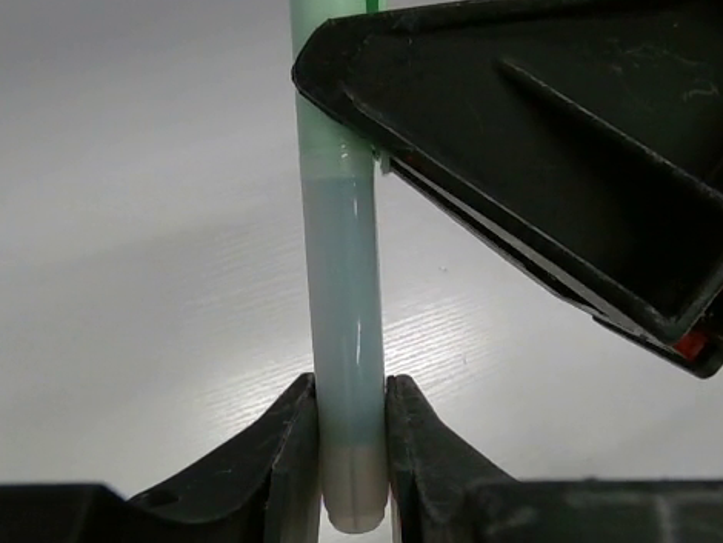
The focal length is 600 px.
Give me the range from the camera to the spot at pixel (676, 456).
about 14.4 inches
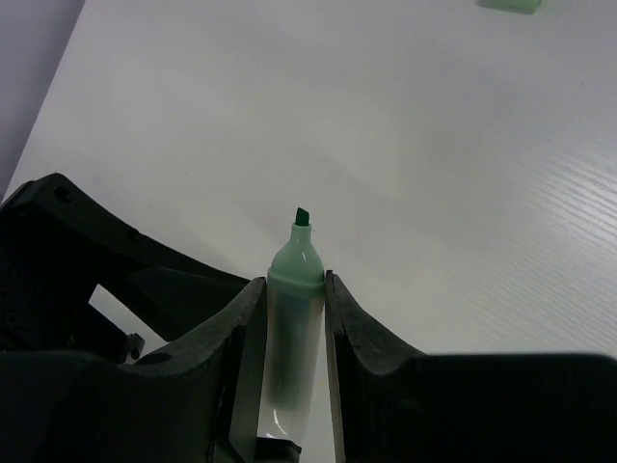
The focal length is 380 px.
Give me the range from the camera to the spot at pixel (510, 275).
about 9.9 inches
